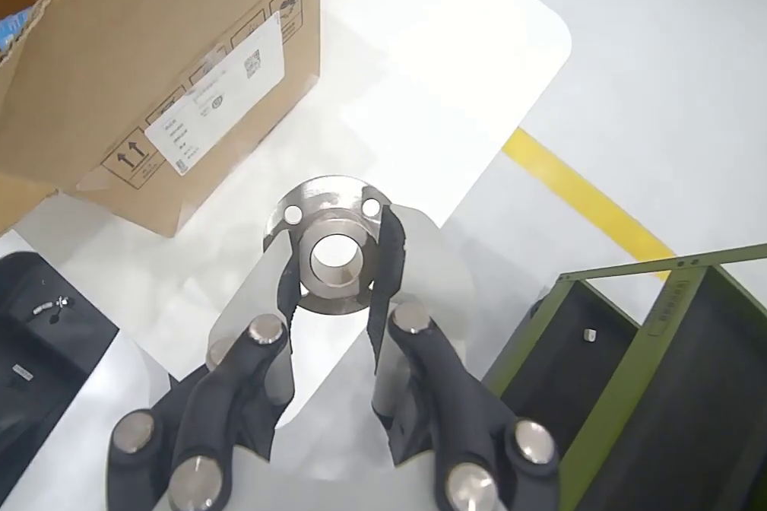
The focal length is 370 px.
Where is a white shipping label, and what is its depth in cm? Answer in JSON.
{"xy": [198, 119], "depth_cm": 27.6}
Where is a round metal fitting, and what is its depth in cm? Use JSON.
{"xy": [327, 206], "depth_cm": 13.4}
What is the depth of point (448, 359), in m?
0.075
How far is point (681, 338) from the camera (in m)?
0.552
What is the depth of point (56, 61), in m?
0.138
